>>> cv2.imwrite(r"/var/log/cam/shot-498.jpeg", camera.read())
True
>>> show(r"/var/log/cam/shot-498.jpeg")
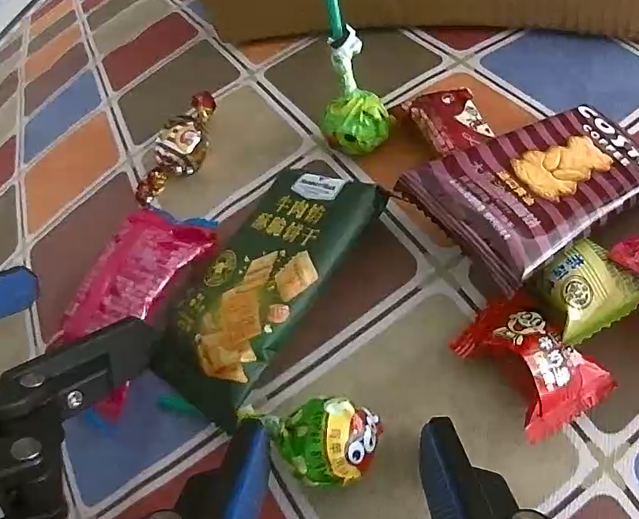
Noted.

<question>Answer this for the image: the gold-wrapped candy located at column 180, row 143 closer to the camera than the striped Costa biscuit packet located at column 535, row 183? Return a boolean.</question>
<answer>False</answer>
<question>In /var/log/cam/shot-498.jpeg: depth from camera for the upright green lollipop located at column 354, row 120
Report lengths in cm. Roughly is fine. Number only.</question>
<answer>16</answer>
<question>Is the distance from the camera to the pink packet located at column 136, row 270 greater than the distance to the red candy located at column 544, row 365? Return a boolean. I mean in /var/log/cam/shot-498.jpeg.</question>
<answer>True</answer>
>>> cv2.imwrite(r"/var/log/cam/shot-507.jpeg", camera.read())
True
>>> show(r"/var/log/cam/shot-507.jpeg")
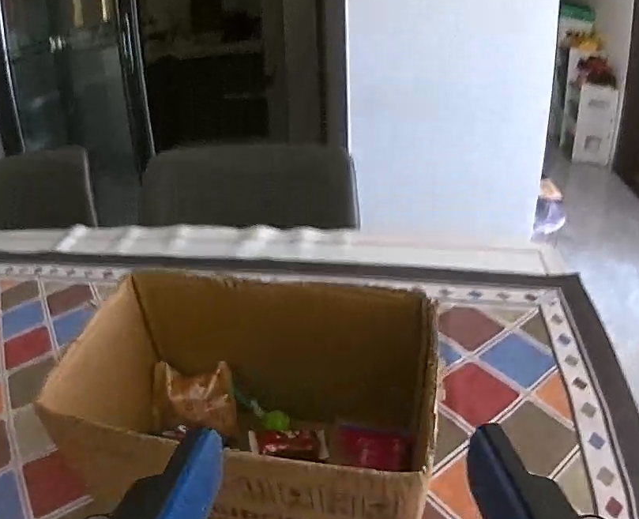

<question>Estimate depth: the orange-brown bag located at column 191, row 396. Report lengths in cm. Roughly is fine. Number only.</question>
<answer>37</answer>
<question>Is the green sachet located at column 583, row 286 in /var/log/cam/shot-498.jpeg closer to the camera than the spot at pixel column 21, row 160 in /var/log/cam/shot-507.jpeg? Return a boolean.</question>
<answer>True</answer>
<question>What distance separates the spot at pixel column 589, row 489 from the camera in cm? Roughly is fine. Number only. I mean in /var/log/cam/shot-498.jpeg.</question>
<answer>10</answer>
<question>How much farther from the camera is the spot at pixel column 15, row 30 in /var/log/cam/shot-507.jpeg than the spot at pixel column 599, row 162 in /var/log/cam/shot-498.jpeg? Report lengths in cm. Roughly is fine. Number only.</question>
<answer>137</answer>
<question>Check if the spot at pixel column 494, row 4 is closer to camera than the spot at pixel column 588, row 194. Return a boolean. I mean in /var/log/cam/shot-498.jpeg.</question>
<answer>False</answer>
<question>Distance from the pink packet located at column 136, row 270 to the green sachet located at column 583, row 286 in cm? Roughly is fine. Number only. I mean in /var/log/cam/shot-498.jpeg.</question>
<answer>14</answer>
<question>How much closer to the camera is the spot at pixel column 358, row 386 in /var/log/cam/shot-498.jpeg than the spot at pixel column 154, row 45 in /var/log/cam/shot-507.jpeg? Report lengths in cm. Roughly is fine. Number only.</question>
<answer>318</answer>
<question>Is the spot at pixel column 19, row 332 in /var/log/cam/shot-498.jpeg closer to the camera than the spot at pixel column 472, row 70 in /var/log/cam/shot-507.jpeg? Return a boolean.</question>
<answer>True</answer>
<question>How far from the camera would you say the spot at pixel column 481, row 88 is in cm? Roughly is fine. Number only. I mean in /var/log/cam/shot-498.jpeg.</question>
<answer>18</answer>
